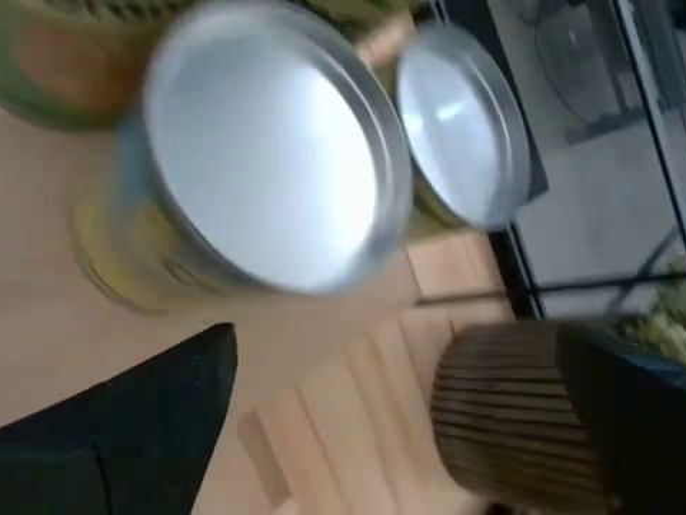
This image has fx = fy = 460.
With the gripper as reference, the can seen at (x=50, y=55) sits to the left.
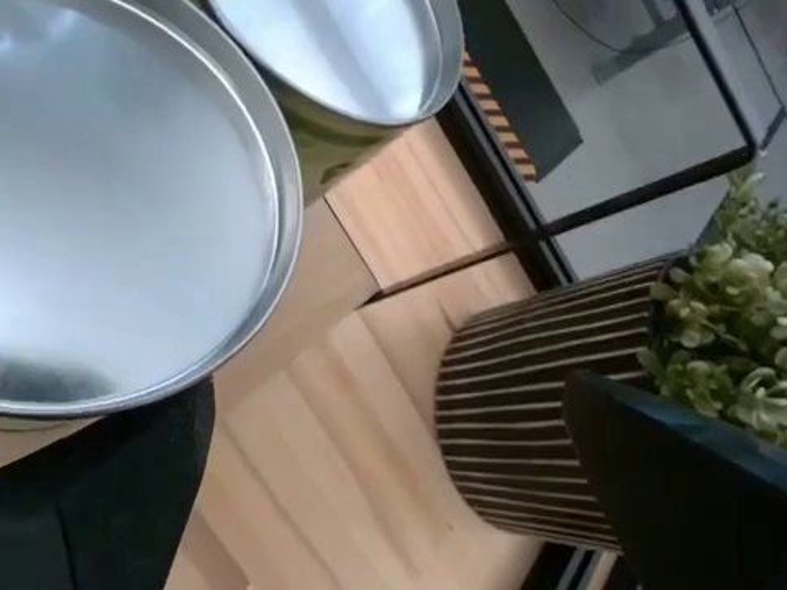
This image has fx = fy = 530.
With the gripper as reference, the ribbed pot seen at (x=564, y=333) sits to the right.
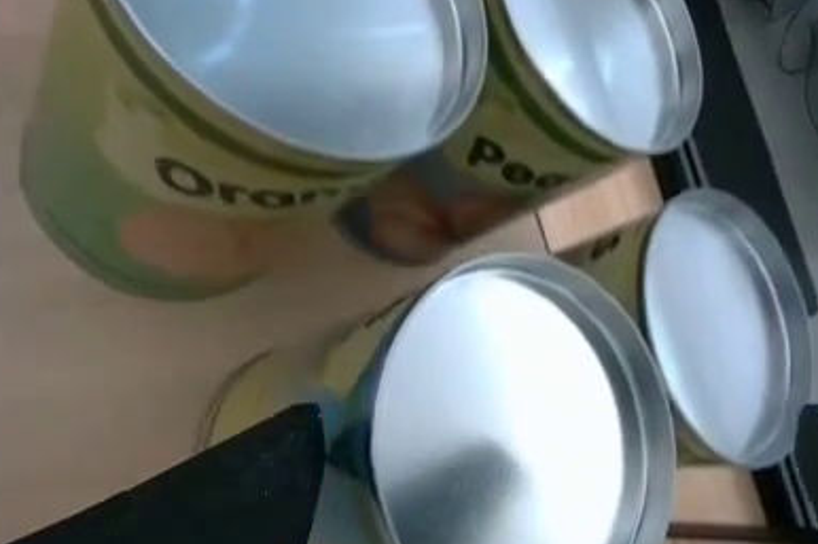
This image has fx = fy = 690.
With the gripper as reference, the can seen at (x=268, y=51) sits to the left.
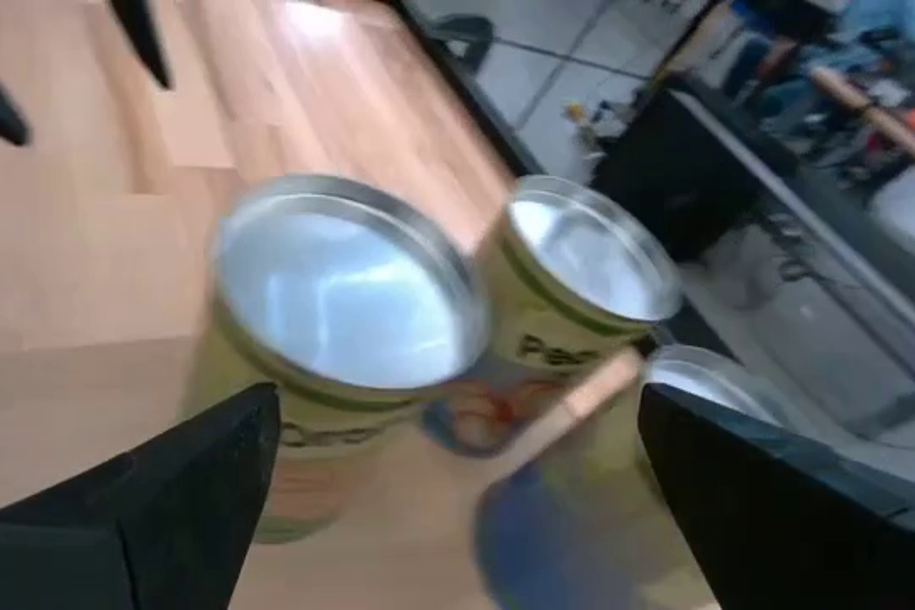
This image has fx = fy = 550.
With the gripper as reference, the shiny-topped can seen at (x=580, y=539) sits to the right.
